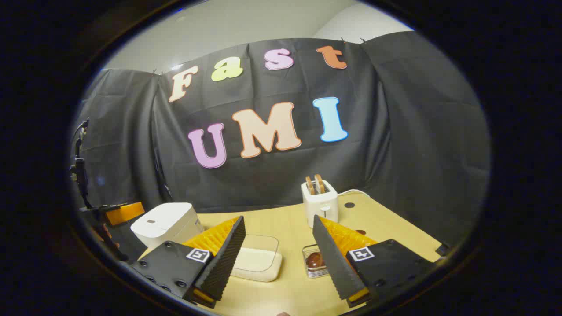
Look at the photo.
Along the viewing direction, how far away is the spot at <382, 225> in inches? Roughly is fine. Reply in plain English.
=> 15 inches, roughly.
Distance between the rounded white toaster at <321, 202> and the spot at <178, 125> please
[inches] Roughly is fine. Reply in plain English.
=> Close to 40 inches.
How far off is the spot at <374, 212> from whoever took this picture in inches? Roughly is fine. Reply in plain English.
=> Approximately 19 inches.
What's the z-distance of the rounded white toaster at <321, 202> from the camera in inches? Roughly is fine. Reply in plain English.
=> It's 18 inches away.
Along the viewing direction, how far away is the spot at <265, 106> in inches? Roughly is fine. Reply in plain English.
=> Approximately 31 inches.
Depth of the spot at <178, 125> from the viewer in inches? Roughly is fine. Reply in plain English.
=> Estimated at 30 inches.
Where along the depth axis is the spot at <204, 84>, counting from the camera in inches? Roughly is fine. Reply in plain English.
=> I'd say 29 inches.
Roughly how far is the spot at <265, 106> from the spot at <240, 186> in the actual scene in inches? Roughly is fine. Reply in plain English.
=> I get 23 inches.
